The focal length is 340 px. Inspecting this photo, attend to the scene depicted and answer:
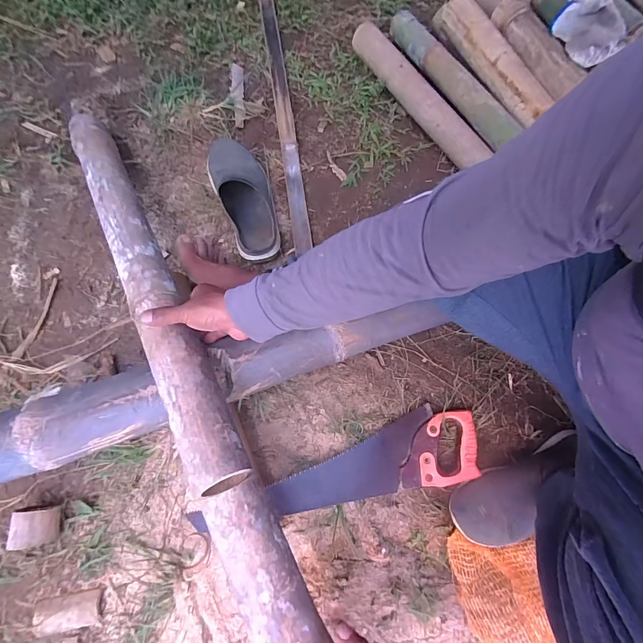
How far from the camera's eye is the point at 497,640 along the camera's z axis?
43.9cm

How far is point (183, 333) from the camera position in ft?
1.588

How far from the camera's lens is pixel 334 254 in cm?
36.1

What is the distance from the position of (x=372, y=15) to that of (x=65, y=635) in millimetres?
1473

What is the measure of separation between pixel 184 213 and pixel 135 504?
562 mm

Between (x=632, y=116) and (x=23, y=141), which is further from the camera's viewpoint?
(x=23, y=141)

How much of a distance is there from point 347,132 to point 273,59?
0.273 m

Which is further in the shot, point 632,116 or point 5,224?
point 5,224

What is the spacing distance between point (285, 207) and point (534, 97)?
543 millimetres

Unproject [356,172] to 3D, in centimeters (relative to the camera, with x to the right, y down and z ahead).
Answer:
(8.5, -33.0, 76.9)

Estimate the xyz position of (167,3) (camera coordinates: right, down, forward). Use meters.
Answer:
(-0.389, -0.823, 0.962)

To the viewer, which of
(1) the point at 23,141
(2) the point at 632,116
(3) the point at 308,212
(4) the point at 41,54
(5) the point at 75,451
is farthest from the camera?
(4) the point at 41,54

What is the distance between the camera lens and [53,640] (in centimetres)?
56.9

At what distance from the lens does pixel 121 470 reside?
25.08 inches

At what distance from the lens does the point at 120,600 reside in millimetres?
569

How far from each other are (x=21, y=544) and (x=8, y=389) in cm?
27.2

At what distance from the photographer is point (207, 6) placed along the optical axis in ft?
3.154

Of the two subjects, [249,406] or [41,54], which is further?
[41,54]

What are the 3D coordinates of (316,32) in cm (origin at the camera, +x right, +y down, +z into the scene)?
(-0.5, -73.4, 90.4)

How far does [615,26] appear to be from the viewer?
0.596 m

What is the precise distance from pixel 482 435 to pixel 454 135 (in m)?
0.630

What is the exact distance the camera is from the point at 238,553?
1.164 ft

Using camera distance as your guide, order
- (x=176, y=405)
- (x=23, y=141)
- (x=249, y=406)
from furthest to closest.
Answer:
(x=23, y=141), (x=249, y=406), (x=176, y=405)
